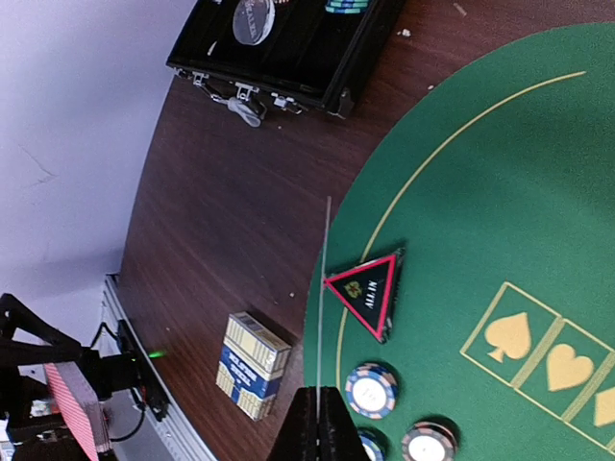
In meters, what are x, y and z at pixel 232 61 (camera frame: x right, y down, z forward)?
(-0.085, -0.176, 0.309)

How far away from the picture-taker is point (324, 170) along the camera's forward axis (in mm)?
262

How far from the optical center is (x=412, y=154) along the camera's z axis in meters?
0.214

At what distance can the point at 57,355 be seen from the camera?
163 mm

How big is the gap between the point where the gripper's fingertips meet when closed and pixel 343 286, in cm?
14.3

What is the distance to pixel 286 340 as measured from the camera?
28.1cm

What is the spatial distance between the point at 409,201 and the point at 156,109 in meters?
0.460

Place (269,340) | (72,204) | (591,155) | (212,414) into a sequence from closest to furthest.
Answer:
(591,155) < (269,340) < (212,414) < (72,204)

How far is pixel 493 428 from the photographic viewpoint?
0.166 metres

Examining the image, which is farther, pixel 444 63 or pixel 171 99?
pixel 171 99

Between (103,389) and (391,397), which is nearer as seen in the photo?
(391,397)

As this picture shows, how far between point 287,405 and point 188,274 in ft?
0.656

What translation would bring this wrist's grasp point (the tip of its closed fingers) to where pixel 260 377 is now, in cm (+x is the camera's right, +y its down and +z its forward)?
(-4.8, 8.1, 18.0)

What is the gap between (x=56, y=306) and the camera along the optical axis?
526 mm

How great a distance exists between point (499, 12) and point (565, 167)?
0.122 m

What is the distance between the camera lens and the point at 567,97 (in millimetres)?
148

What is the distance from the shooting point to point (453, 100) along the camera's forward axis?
196mm

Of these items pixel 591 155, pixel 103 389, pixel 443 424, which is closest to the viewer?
pixel 591 155

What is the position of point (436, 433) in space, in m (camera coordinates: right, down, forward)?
(0.085, 0.140, 0.181)

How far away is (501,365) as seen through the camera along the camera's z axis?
0.557 feet

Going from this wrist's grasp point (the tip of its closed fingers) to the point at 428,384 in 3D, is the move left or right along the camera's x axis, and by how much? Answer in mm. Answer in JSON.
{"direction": "right", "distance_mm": 79}

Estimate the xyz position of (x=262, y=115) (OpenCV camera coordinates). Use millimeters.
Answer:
(-49, -111, 307)

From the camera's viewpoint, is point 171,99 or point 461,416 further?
point 171,99

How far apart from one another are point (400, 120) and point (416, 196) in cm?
5.7

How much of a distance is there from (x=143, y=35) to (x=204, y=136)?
23.3cm

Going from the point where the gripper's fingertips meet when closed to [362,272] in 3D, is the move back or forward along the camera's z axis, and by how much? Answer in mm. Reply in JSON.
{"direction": "forward", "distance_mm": 131}

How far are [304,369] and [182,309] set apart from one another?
20.6cm
